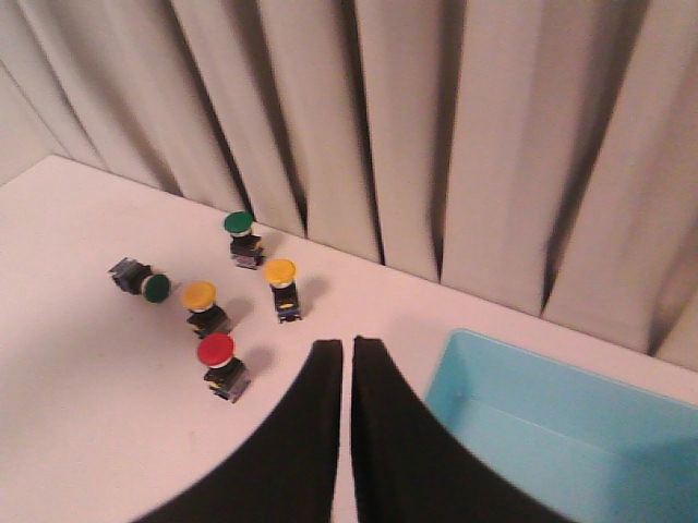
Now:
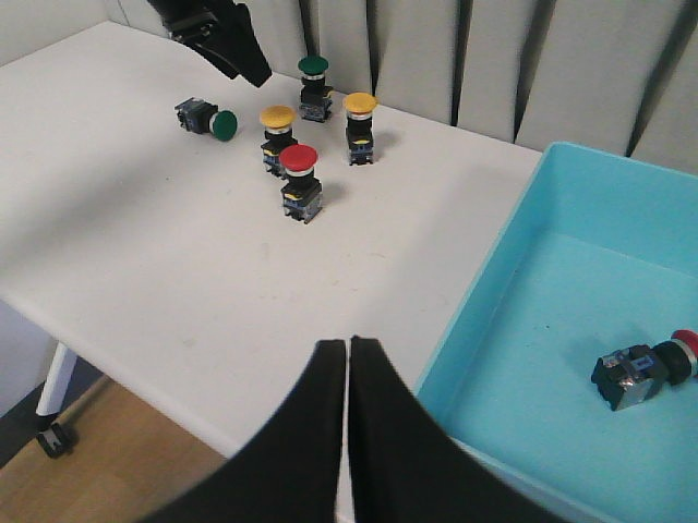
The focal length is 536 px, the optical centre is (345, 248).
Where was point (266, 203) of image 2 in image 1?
[196, 378]
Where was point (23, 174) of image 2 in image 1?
out of view
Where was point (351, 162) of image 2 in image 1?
[280, 320]
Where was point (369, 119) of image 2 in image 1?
[291, 285]
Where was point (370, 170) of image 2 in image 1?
[299, 327]
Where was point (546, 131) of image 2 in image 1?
[466, 276]
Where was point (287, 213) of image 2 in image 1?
[214, 392]
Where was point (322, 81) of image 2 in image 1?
[249, 235]
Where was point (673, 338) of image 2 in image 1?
out of view
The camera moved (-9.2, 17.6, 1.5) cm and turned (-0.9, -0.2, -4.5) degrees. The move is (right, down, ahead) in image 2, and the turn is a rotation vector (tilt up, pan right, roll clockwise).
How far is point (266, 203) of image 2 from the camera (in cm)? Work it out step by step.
Same point in image 1: (196, 378)
Lens distortion: small
With the camera's turn undone = (196, 378) rotated by (0.9, 0.2, 4.5) degrees = (189, 357)
Disparity in y = 357 − 203 = 154 px
Pixels from centre = 357 − 248 = 109 px
Depth = (focal length × move down − pixels from centre × move ahead) / disparity = (536 × 17.6 − 109 × 1.5) / 154 = (9433.6 − 163.5) / 154 = 9270.1 / 154 = 60.2 cm
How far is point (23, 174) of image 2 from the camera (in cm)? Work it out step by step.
Same point in image 1: out of view, so can't triangulate
Estimated depth ≈ 65.3 cm
